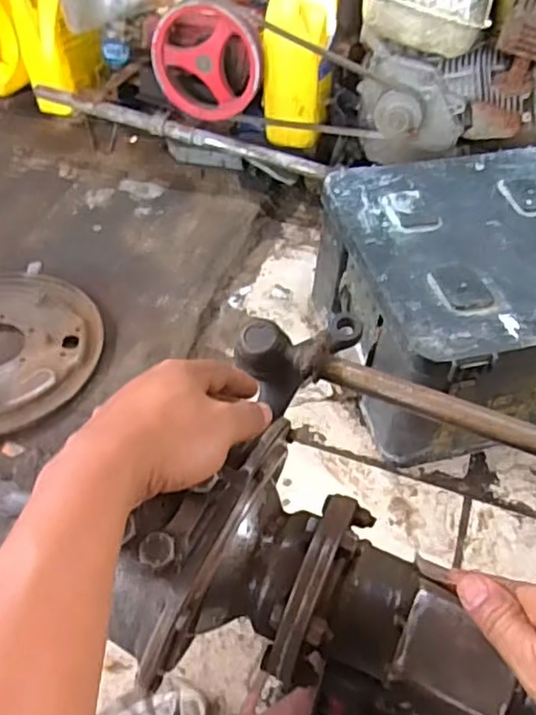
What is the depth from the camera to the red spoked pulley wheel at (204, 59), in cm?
107.7
